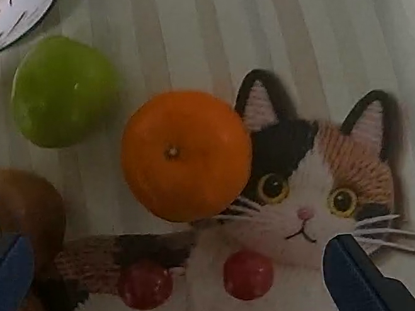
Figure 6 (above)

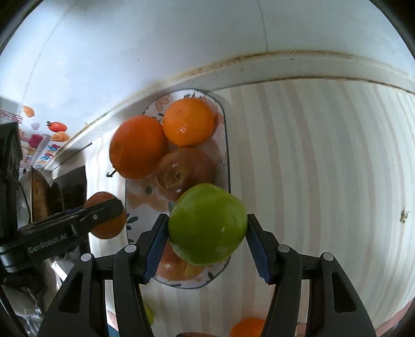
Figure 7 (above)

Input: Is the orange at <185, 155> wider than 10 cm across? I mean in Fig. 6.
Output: nope
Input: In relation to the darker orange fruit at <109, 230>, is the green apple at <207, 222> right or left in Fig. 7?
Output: right
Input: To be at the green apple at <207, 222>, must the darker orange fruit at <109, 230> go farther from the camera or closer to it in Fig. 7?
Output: closer
